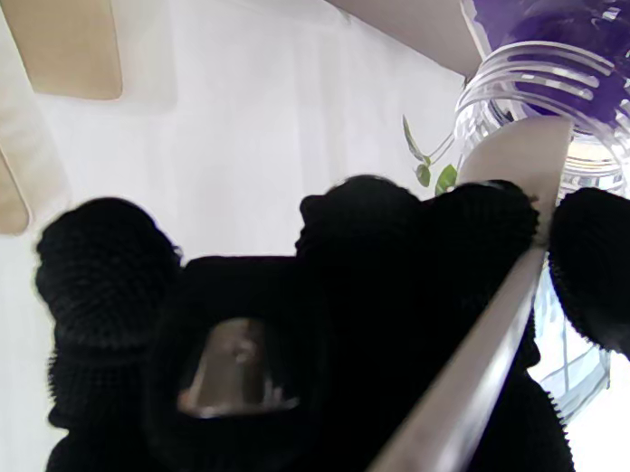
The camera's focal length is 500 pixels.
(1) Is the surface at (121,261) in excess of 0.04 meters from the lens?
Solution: yes
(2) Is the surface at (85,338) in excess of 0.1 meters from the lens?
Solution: no
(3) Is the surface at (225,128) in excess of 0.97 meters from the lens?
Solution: no
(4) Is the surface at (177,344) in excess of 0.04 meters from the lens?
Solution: yes
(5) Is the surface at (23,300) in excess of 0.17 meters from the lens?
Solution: yes
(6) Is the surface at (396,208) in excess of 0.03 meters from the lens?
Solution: yes
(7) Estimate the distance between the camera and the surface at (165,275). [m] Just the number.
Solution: 0.072
